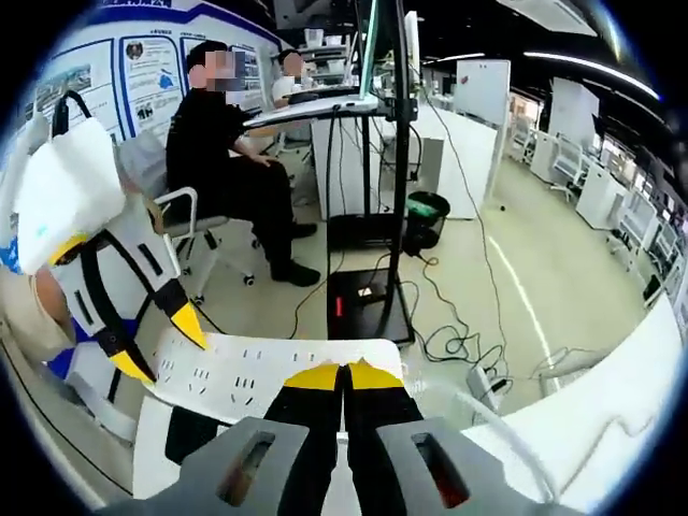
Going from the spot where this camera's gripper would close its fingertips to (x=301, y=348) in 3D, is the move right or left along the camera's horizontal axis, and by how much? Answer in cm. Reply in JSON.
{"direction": "left", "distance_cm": 4.2}

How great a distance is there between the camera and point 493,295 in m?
1.038

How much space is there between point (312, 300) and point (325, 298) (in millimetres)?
66

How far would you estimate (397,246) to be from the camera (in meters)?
0.737

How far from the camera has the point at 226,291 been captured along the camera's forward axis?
1.192m

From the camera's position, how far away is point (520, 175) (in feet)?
7.611

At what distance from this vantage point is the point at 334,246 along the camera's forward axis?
1385 mm

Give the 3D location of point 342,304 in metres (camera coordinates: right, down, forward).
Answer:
(-0.002, 0.197, 1.018)

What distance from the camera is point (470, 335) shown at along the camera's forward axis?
0.889m

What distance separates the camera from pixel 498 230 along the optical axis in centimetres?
143.8

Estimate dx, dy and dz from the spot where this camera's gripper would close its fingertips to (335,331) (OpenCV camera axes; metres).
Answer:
(-0.041, 0.240, 0.795)

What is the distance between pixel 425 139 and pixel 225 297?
1.575 metres

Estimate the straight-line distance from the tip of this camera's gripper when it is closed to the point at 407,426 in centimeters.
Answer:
7.8

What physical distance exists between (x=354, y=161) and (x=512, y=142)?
379.5 centimetres

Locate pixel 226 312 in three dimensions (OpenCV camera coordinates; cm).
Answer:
(-62.8, 27.4, 108.7)

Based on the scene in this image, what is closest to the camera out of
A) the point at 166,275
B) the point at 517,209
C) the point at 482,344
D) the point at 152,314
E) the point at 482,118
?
the point at 166,275

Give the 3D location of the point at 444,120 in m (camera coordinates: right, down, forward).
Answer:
(0.630, -0.873, 1.107)

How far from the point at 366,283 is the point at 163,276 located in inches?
40.00

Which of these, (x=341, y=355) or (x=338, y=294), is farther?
(x=338, y=294)

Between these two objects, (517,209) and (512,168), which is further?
(512,168)

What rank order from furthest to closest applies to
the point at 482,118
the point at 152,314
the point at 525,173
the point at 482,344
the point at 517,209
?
the point at 525,173
the point at 517,209
the point at 482,118
the point at 152,314
the point at 482,344

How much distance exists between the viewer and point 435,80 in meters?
3.095

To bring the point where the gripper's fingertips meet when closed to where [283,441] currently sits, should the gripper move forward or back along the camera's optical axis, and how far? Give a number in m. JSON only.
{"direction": "back", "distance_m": 0.082}

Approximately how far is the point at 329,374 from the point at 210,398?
0.108m

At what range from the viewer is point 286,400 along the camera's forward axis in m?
0.069

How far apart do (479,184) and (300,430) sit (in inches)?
67.34

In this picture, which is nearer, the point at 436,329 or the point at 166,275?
the point at 166,275
